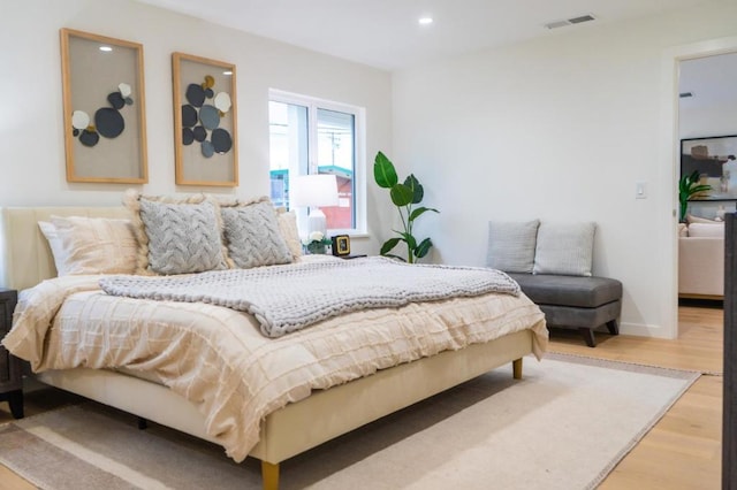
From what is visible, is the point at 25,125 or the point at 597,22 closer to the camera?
the point at 25,125

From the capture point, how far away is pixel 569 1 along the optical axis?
12.6 ft

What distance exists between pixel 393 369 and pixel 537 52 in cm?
348

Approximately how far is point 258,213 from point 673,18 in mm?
3197

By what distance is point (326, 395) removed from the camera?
197cm

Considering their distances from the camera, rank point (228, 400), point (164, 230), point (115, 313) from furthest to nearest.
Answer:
point (164, 230) > point (115, 313) > point (228, 400)

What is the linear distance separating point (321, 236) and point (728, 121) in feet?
20.5

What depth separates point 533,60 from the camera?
4.79 m

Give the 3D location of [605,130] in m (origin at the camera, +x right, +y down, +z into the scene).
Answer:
(1.81, -0.88, 4.46)

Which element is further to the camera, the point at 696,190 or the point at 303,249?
the point at 696,190

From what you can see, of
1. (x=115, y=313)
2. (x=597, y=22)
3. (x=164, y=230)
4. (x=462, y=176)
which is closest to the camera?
(x=115, y=313)

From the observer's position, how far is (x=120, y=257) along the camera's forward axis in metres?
3.05

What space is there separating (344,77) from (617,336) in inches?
124

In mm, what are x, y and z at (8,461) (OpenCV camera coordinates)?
(-1373, 828, 2225)

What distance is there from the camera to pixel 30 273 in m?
2.98

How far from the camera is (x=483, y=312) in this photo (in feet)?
9.16

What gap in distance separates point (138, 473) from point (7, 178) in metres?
1.91

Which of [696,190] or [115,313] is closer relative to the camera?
[115,313]

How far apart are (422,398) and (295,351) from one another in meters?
0.80

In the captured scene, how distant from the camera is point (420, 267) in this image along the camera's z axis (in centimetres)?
339

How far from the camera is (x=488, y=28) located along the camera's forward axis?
4.42 m

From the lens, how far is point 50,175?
10.8 feet

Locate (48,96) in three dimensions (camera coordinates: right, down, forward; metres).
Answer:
(-1.80, -0.84, 3.28)
